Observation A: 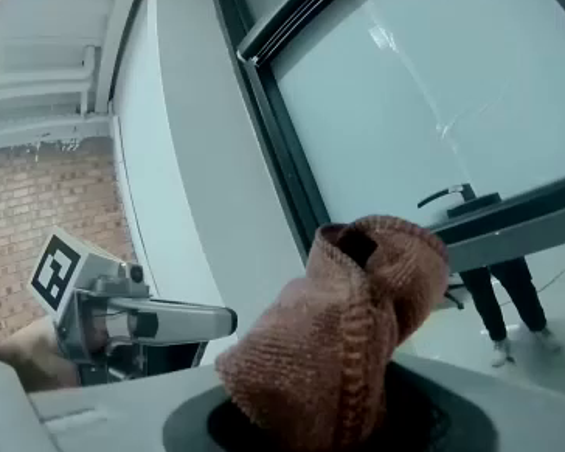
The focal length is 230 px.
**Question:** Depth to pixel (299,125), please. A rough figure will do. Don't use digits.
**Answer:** Twenty-nine inches.

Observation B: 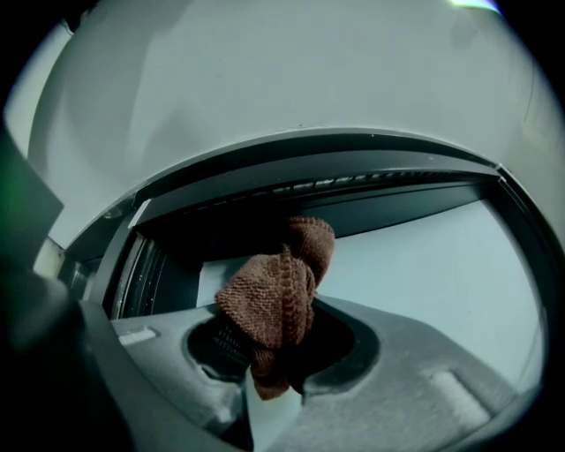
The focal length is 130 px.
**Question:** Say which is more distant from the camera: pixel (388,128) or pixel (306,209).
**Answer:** Pixel (388,128).

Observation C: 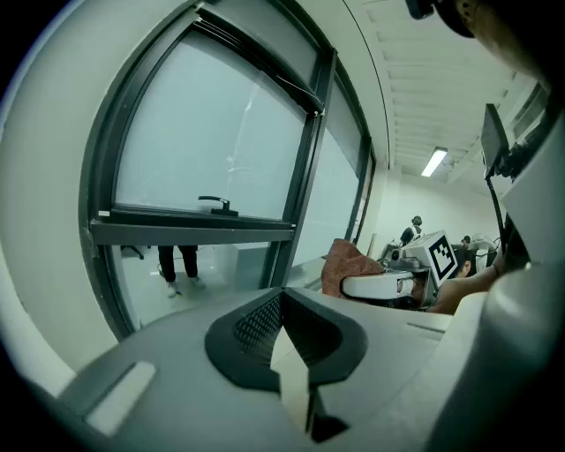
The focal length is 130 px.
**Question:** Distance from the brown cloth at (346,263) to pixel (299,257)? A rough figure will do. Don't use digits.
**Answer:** Thirty-eight inches.

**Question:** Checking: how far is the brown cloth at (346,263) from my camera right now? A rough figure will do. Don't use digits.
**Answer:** Seven inches.

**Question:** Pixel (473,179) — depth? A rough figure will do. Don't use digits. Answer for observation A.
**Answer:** Sixteen inches.

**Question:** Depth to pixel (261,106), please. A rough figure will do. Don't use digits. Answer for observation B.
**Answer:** Five inches.

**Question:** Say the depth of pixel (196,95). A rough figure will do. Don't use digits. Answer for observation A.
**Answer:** Twenty-seven inches.

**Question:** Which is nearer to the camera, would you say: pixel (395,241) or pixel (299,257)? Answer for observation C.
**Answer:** Pixel (299,257).

